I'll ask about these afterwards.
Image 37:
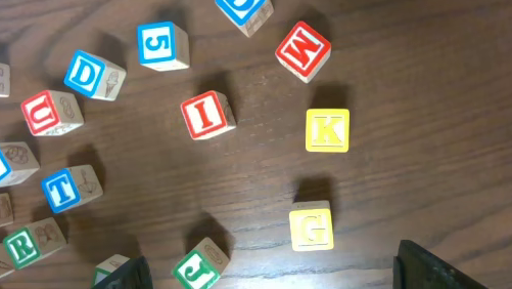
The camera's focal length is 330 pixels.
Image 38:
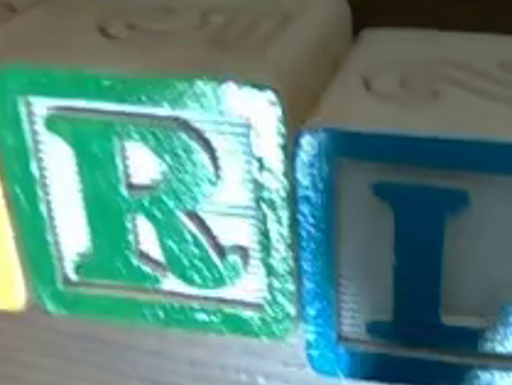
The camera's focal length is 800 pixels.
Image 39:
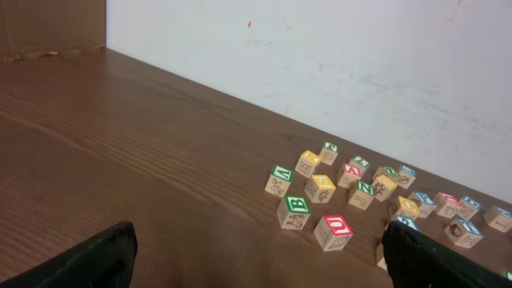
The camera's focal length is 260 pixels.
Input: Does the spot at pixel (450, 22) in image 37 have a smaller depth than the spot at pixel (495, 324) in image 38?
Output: Nope
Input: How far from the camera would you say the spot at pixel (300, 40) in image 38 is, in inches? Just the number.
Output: 3.3
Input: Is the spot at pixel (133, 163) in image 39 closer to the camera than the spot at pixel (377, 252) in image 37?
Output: Nope
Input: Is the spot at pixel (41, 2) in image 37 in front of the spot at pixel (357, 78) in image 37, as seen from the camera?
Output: Nope
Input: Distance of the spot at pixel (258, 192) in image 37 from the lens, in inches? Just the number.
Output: 10.9
